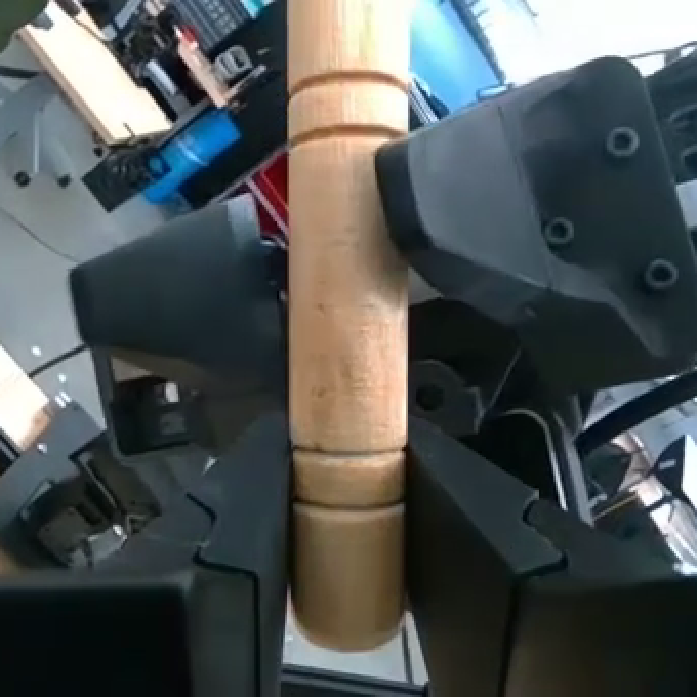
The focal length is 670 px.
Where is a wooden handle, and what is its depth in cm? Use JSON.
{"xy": [347, 7], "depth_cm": 8.7}
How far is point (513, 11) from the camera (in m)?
4.202
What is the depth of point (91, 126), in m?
1.696
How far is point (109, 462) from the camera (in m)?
0.524
